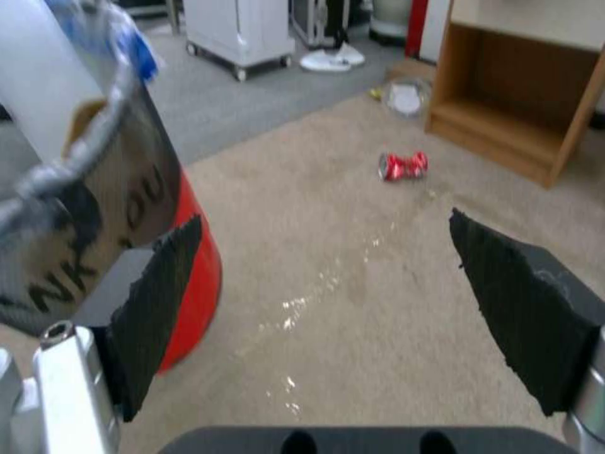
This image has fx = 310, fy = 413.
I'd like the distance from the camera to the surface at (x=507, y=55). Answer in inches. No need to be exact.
Approximately 43 inches

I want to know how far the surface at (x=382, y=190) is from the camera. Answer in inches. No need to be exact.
Approximately 33 inches

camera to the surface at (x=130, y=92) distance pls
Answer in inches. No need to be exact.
Approximately 9 inches

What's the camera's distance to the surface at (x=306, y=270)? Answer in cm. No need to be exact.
Approximately 65 centimeters

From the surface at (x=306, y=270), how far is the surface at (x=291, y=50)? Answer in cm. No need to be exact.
Approximately 118 centimeters

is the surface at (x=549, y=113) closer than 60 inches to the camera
Yes

